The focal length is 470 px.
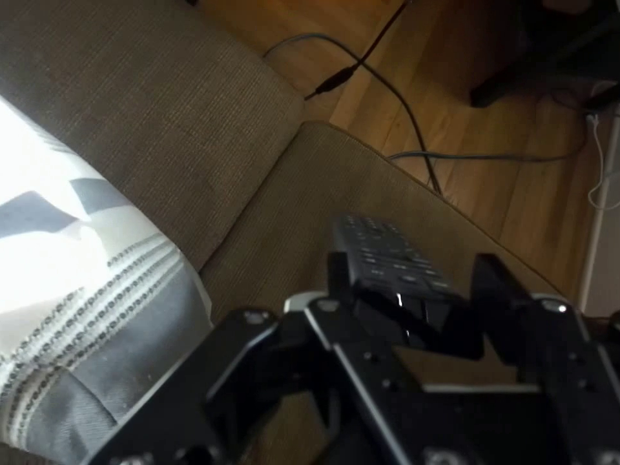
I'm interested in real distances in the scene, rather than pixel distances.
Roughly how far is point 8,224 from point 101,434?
9.6 centimetres

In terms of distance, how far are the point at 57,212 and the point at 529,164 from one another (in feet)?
4.89

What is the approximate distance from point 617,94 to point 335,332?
1.80 m

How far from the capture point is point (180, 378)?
0.10m

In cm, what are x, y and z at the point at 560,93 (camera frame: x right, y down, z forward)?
(83.8, -46.6, 156.8)

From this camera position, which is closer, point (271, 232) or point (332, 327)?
point (332, 327)

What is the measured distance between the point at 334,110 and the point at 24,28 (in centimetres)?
82.5

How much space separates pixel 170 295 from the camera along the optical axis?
23.6cm

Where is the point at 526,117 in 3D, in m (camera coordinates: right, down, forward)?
(0.687, -0.364, 1.488)

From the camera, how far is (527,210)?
142.5 cm

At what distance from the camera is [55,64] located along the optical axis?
493 millimetres

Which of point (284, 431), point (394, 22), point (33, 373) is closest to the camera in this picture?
point (33, 373)

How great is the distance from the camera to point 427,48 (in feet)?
4.54

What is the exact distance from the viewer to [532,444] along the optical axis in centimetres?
8.2

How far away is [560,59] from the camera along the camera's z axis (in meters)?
1.20

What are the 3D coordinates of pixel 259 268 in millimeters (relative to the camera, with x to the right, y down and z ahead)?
(-58, 43, 553)

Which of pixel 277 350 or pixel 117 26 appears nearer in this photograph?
pixel 277 350

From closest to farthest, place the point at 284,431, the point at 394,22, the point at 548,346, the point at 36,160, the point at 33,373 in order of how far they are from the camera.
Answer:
the point at 548,346, the point at 33,373, the point at 36,160, the point at 284,431, the point at 394,22

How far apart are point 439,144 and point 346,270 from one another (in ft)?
4.16

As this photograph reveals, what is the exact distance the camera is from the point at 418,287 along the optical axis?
0.552 feet

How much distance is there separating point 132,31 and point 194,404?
0.54 meters

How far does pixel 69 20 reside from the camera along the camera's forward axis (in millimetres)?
507

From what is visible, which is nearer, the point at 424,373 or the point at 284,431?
the point at 284,431
